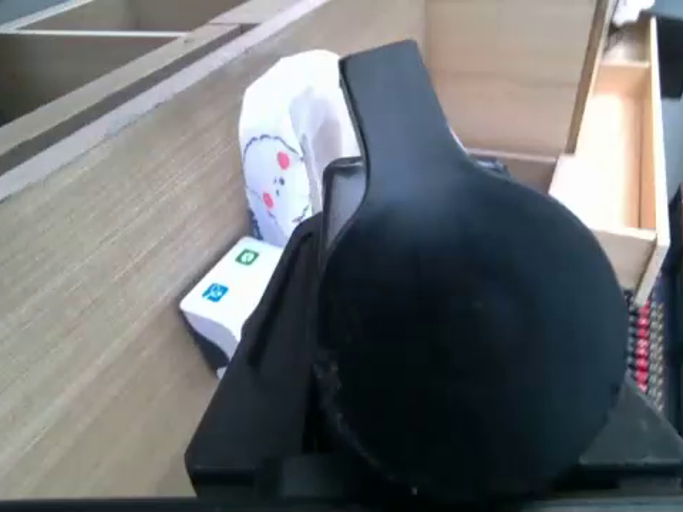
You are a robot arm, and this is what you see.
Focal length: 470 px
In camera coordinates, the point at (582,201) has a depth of 1.065 metres.
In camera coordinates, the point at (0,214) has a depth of 0.259 metres.
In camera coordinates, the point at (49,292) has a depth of 0.293 metres.
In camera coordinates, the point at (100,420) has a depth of 0.350 metres.
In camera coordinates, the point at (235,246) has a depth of 0.423 metres.
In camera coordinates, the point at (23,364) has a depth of 0.289 metres.
